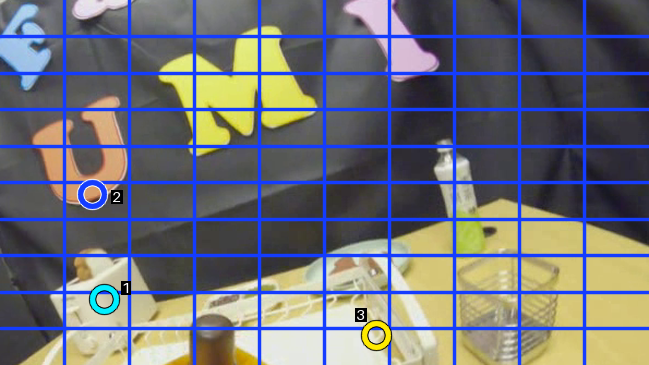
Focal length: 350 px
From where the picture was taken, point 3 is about 398 mm away.
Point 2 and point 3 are 850 mm apart.
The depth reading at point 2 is 822 mm.
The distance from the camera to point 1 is 486 mm.
